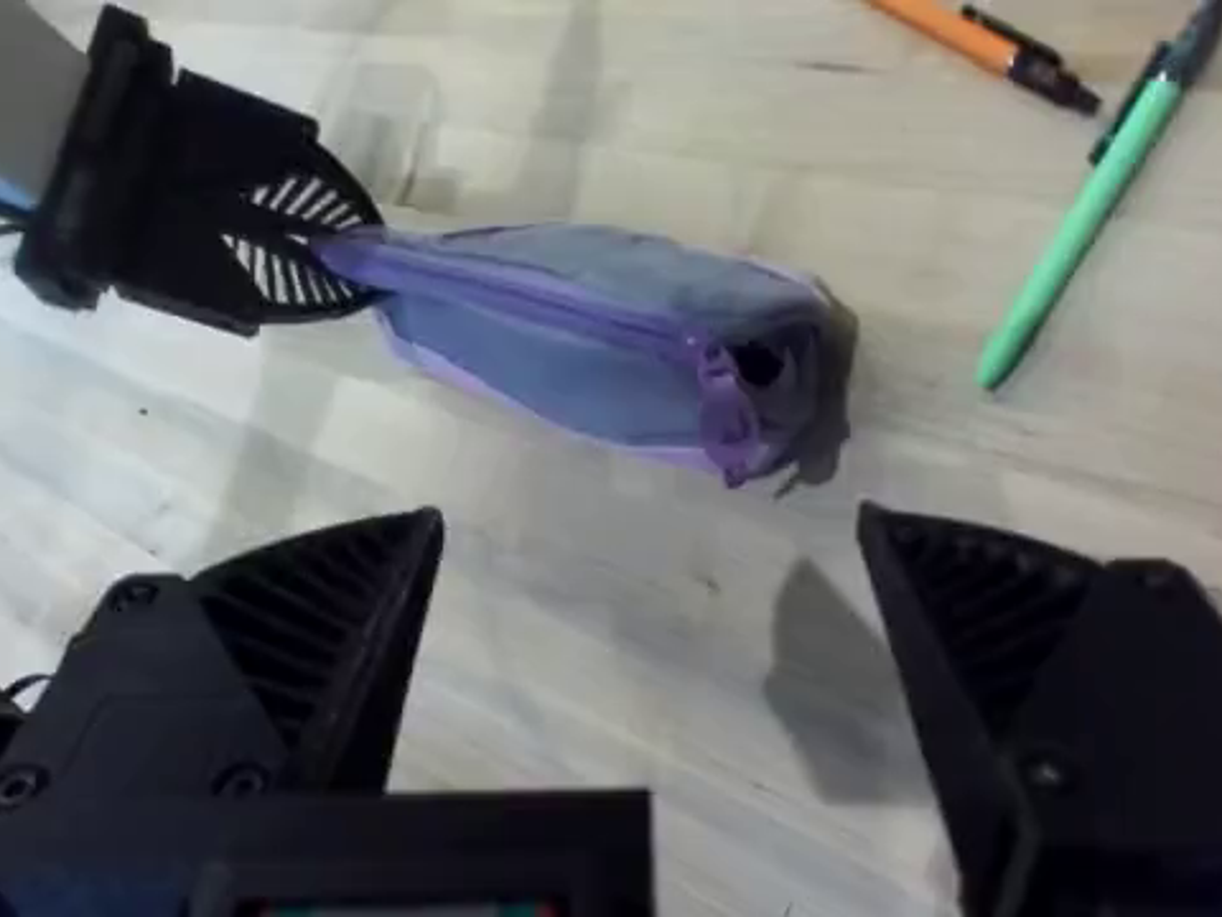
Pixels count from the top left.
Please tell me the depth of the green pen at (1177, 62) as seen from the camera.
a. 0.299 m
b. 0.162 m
a
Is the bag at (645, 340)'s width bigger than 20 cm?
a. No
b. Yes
a
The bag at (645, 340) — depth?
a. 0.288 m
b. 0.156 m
a
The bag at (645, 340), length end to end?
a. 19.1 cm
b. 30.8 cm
a
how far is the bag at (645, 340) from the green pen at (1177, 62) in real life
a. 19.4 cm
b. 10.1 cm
a
